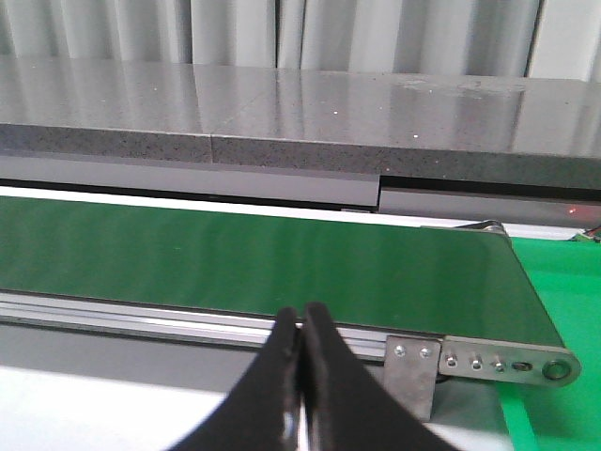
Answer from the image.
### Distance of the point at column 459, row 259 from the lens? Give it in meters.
~0.379 meters

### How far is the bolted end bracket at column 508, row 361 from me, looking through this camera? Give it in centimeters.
~28.6 centimeters

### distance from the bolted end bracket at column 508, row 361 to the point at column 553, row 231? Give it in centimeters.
~35.6 centimeters

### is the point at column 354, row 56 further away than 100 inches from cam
no

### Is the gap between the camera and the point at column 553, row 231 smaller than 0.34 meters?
no

